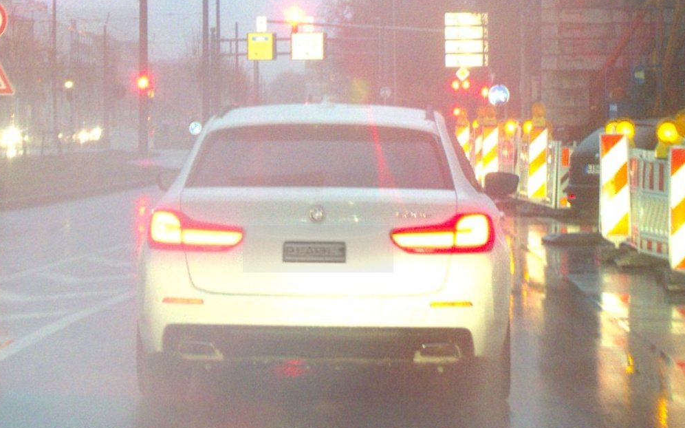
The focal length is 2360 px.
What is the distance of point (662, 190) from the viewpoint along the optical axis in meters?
23.6

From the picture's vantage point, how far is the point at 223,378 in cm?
1043

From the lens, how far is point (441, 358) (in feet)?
34.0

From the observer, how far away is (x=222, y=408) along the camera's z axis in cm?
1037

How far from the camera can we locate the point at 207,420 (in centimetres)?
1039

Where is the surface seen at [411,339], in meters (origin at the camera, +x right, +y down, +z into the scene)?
(0.30, 0.55, 10.37)

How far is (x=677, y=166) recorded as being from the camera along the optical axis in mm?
23558

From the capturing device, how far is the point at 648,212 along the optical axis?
77.8 feet

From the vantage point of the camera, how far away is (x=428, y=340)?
1040cm

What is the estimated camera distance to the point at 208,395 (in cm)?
1040
